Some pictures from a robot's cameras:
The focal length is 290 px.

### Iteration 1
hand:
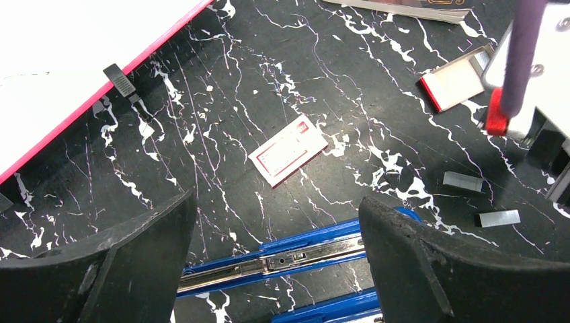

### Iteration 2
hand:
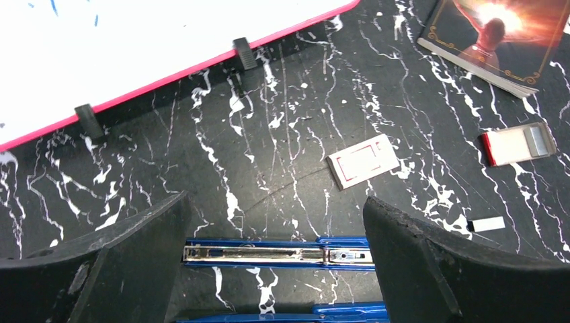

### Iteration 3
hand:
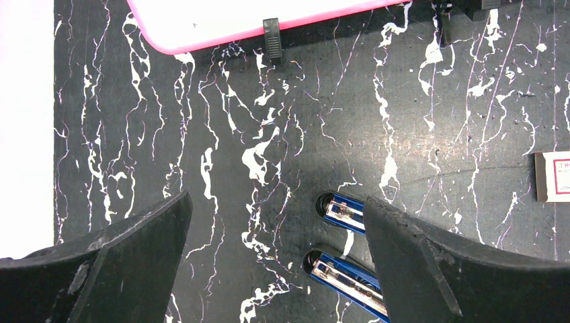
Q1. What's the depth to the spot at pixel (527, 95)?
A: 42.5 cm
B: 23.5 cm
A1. B

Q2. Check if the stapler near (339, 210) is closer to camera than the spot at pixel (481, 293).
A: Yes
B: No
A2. B

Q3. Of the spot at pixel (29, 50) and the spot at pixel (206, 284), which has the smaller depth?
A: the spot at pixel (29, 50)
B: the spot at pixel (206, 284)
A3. B

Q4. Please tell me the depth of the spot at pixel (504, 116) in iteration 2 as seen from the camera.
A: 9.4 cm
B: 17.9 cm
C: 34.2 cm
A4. C

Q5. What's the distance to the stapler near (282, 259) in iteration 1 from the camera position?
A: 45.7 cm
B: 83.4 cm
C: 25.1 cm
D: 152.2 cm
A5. C

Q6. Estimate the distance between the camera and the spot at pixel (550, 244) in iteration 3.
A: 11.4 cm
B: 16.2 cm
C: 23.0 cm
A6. C

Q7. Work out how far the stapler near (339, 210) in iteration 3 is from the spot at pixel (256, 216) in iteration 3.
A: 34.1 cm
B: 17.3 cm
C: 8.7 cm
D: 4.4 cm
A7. C

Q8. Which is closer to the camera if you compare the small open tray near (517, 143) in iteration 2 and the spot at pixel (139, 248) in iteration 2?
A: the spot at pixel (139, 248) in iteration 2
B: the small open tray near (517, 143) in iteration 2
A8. A

